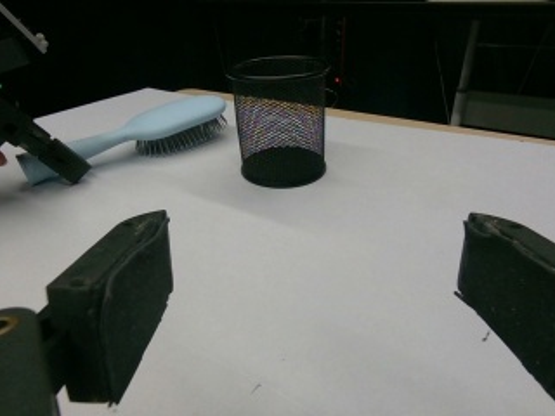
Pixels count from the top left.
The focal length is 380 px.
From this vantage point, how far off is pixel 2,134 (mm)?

around 302 millimeters

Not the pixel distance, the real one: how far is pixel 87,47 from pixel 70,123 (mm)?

around 913 millimeters

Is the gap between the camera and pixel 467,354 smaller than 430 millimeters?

yep

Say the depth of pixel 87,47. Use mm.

around 1253 millimeters

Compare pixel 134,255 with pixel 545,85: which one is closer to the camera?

pixel 134,255

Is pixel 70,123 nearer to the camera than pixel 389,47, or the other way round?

pixel 70,123

